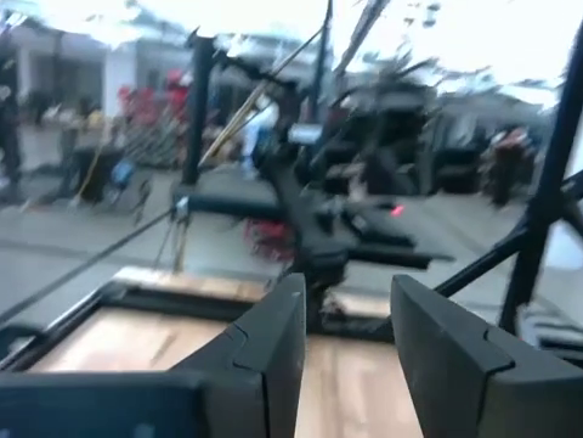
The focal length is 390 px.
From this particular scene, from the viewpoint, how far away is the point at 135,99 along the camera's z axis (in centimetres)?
401.2

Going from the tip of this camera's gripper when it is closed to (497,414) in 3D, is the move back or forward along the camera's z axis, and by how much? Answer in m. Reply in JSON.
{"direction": "back", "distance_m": 0.054}

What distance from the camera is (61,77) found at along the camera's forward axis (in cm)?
378.4

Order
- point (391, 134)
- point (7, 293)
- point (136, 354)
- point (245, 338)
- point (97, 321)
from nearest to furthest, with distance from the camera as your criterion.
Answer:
point (245, 338), point (391, 134), point (136, 354), point (97, 321), point (7, 293)

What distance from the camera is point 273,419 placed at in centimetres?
6.5

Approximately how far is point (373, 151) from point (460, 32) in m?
3.20

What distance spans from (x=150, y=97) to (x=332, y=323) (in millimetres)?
3931

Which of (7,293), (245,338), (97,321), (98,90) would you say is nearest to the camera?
(245,338)

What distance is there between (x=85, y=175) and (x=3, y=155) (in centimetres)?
65.3

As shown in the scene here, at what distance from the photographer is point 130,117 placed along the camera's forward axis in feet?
13.19

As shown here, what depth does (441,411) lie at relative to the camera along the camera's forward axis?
73 millimetres

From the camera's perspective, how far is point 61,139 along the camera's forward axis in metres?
3.87

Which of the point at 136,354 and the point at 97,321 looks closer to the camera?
the point at 136,354

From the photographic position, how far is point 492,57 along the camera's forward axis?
3.08 metres

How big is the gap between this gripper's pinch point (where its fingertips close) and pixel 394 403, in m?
0.49

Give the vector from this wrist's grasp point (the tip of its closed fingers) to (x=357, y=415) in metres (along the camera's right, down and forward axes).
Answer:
(0.068, 0.230, 0.385)

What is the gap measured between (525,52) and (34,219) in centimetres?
441.4

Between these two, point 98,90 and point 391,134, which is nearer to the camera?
point 391,134

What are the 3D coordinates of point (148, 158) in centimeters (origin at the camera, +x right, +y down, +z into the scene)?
(-145.6, -61.5, 411.5)

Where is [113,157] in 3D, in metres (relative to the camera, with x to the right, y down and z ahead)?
(-1.758, -0.607, 3.996)

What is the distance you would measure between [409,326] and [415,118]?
1.401 feet

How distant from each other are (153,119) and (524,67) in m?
3.43

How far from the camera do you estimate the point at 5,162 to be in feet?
11.83

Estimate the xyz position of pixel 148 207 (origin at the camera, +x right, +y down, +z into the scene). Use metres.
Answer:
(-1.447, -0.116, 4.089)

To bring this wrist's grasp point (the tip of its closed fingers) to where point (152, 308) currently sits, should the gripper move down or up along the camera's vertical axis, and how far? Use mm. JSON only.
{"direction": "down", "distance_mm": 134}

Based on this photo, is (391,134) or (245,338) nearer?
(245,338)

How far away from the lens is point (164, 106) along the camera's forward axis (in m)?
4.08
